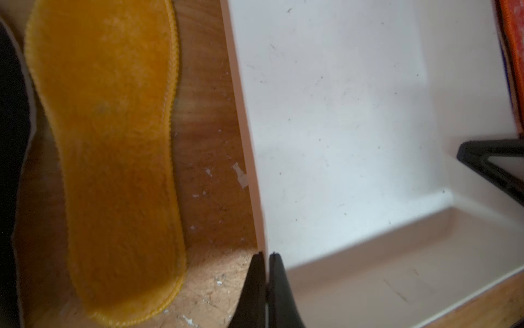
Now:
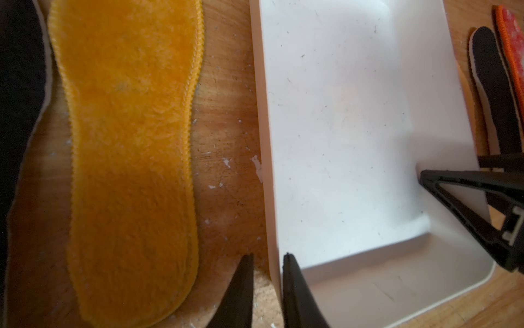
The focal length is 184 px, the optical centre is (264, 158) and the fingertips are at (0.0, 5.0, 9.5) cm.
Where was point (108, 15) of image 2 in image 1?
[83, 40]
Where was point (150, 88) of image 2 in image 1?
[129, 109]
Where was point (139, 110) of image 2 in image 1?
[120, 131]
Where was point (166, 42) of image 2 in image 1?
[140, 61]
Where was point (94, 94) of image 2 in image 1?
[75, 119]
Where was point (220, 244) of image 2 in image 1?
[206, 247]
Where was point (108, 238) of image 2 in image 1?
[103, 249]
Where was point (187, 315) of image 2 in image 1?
[179, 309]
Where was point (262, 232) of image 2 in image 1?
[245, 234]
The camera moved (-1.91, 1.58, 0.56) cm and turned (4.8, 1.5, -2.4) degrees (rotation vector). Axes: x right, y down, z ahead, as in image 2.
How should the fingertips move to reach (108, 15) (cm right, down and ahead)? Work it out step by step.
In image 1: (83, 40)
Lens distortion: small
With the camera's turn undone = (83, 40) rotated by (-4.8, -1.5, 2.4) degrees = (88, 51)
Disparity in y = 51 - 15 = 36 px
Pixels from centre = 51 - 158 = -107 px
Depth = (focal length * move down - pixels from centre * move ahead) / disparity = (184 * 1.58 - (-107) * 0.56) / 36 = (290.72 - (-59.92)) / 36 = 350.64 / 36 = 9.7 cm
Right of the camera ≈ -8.3 cm
Down from the camera ≈ -7.1 cm
From the fingertips = (right, down, depth) - fingertips = (-8.3, -7.1, 9.7) - (0.0, 5.0, 9.5) = (-8.3, -12.1, 0.2) cm
Between the fingers? no
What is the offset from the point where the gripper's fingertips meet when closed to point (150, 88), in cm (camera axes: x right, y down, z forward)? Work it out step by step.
In image 1: (129, 109)
Lens distortion: small
With the camera's turn undone = (129, 109) rotated by (-4.8, -1.5, 2.4) degrees = (126, 119)
Disparity in y = 119 - 88 = 31 px
Pixels from centre = 119 - 158 = -39 px
Depth = (focal length * move down - pixels from centre * move ahead) / disparity = (184 * 1.58 - (-39) * 0.56) / 31 = (290.72 - (-21.84)) / 31 = 312.56 / 31 = 10.1 cm
Right of the camera ≈ -6.3 cm
Down from the camera ≈ -3.6 cm
From the fingertips = (right, down, depth) - fingertips = (-6.3, -3.6, 10.1) - (0.0, 5.0, 9.5) = (-6.3, -8.6, 0.6) cm
Between the fingers? no
